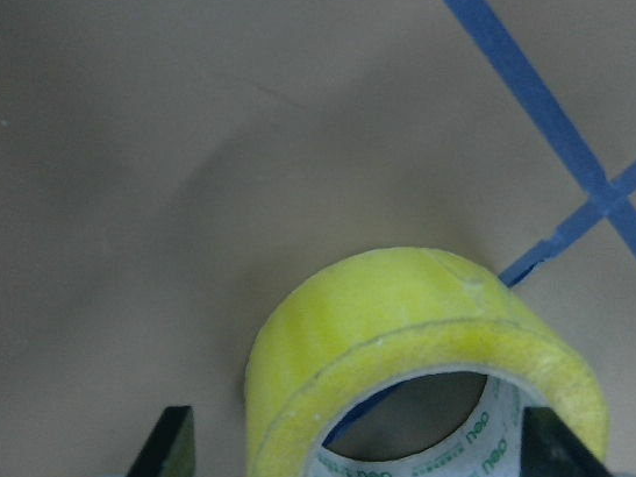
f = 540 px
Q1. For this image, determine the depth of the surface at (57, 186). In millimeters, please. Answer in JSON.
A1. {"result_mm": 166}

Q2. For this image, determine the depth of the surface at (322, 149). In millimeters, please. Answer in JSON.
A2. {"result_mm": 174}

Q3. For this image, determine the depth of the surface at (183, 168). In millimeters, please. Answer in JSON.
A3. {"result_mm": 169}

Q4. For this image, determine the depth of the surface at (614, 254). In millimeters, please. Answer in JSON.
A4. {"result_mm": 203}

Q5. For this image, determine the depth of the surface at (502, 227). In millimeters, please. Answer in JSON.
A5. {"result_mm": 193}

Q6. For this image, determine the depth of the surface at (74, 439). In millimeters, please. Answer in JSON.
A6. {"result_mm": 199}

